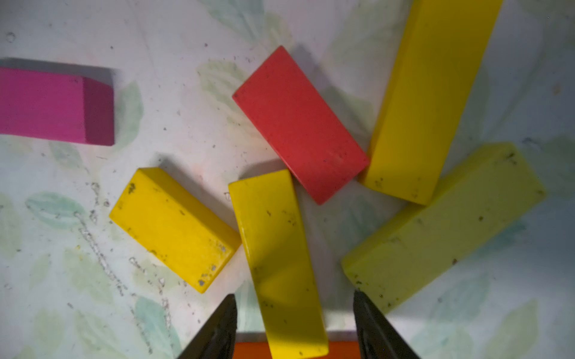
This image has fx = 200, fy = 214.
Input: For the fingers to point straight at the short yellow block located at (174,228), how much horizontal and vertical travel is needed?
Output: left 0.06 m, then up 0.03 m
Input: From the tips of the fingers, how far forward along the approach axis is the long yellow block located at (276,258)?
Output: 0.01 m
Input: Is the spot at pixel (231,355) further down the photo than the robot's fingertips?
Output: yes
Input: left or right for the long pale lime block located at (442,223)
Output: right
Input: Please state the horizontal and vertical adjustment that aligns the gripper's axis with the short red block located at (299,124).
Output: right 0.00 m, then up 0.07 m
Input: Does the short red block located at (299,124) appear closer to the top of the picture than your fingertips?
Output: yes
